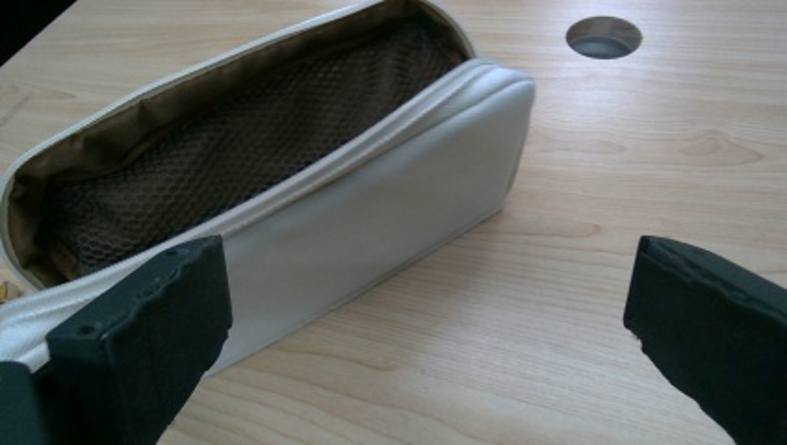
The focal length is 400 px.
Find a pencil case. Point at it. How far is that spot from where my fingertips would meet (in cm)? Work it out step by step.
Where the fingertips would meet: pixel (424, 253), depth: about 11.2 cm
Pencil case: pixel (231, 149), depth: about 16.4 cm
Forward = object depth - fingertip depth = 16.4 - 11.2 = 5.2 cm
Right of the fingertips: about -7.5 cm
Down from the fingertips: about -3.9 cm
Total distance = sqrt(forward^2 + right^2 + down^2) = sqrt(5.2^2 + (-7.5)^2 + (-3.9)^2) = 9.9 cm
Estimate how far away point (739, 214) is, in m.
0.201
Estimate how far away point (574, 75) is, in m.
0.270
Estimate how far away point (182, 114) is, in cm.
15.5
